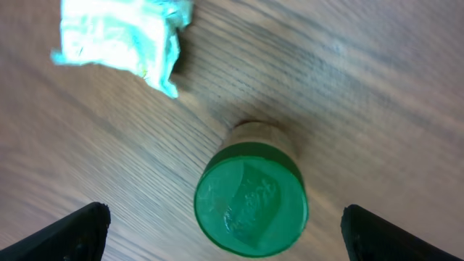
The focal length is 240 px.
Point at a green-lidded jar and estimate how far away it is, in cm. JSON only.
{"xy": [251, 209], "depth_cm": 13.0}
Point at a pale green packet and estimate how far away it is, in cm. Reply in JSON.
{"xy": [119, 32], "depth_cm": 17.3}
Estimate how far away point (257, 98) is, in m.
0.20
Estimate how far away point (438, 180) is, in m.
0.19
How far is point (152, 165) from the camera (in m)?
0.23
